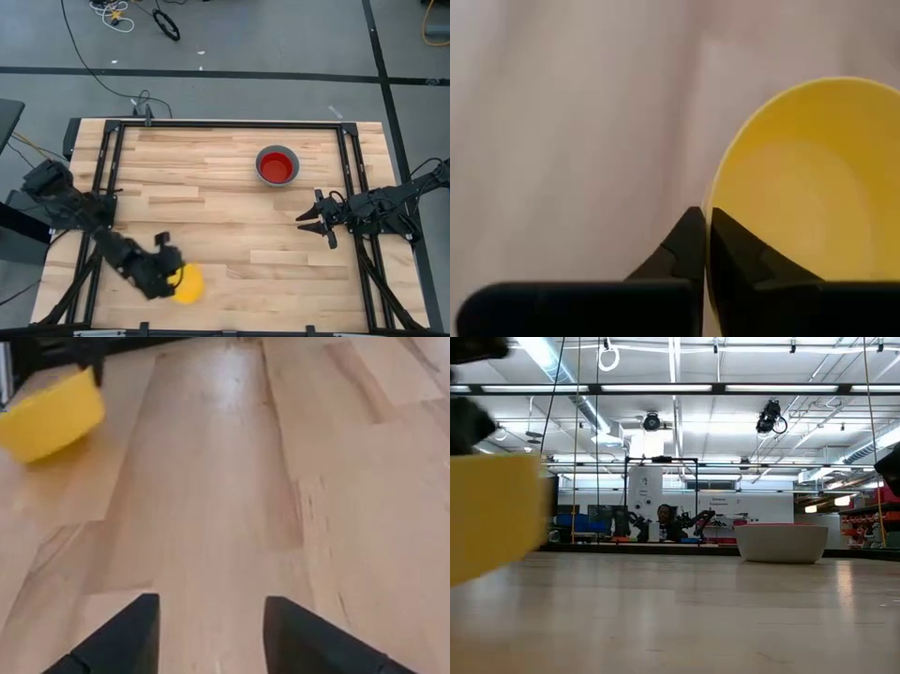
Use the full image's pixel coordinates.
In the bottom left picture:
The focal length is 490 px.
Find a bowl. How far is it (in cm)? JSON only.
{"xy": [47, 415], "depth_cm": 45.5}
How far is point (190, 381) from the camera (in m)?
0.56
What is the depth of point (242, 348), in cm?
60.8
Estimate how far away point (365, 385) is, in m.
0.45
